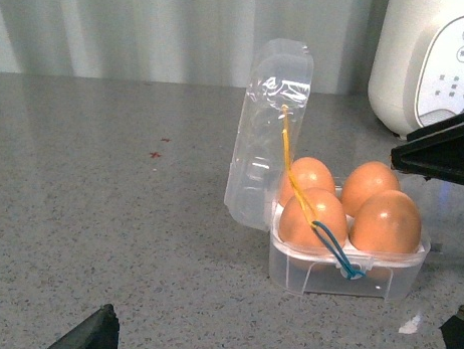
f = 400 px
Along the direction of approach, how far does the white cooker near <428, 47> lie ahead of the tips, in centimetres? Still 39.5 centimetres.
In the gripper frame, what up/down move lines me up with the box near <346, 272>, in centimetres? For the arm to point straight at the box near <346, 272>, its up/down shift in the gripper's frame is 6.4 centimetres down.
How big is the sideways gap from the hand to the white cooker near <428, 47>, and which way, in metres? 0.190 metres right to line up with the white cooker near <428, 47>.
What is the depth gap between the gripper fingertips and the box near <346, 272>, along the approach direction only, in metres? Around 0.112 metres to go.
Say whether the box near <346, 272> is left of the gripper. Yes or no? no
